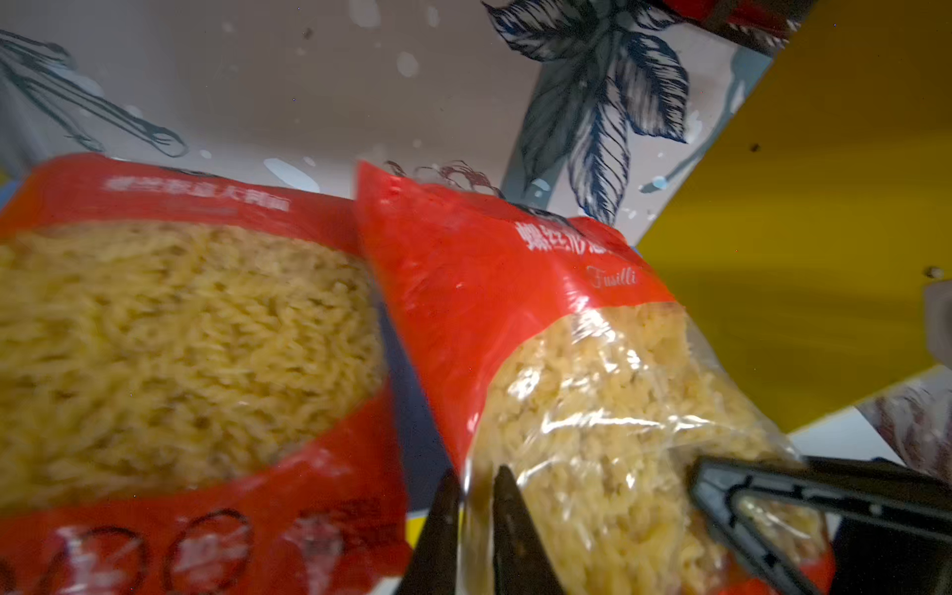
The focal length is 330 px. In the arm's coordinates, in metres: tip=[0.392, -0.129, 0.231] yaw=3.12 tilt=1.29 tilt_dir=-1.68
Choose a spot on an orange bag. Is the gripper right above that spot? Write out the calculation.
Orange bag: at (299, 527)
Spot straight below the gripper: (474, 479)
Offset right in the picture ≈ -0.047 m
Offset up in the picture ≈ -0.006 m
Picture right, in the arm's axes = (cos(yaw), sin(yaw)) = (cos(3.12), sin(3.12)) = (-1.000, 0.022)
Picture up, in the arm's axes = (-sin(yaw), cos(yaw)) = (-0.022, -1.000)
Move = offset right * picture right + offset up * picture up = -0.047 * (-1.000, 0.022) + (-0.006) * (-0.022, -1.000) = (0.047, 0.005) m
Goal = tip + move = (0.392, -0.129) + (0.047, 0.005) = (0.439, -0.124) m
Distance to move = sqrt(0.047^2 + 0.005^2) = 0.047 m
Lined up (within 0.02 m)? 0.047 >= 0.02, so no
